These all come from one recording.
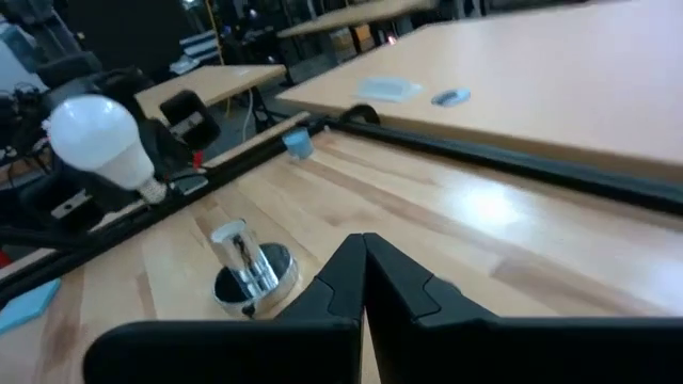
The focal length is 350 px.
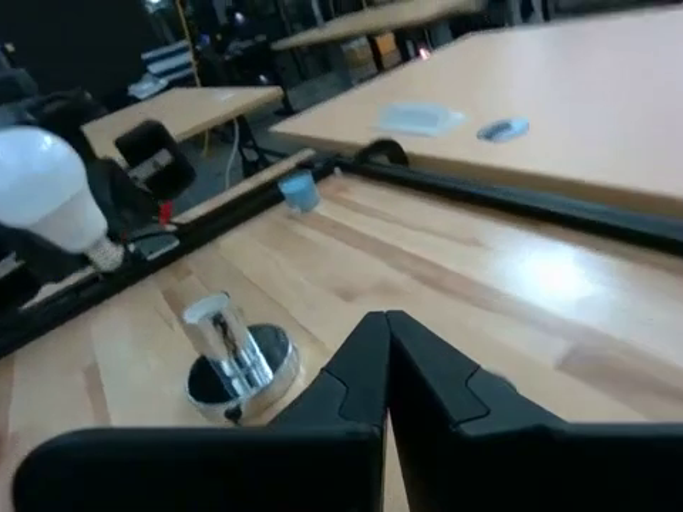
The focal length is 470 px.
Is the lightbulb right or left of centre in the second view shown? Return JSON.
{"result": "left"}
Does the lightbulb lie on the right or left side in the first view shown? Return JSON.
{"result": "left"}
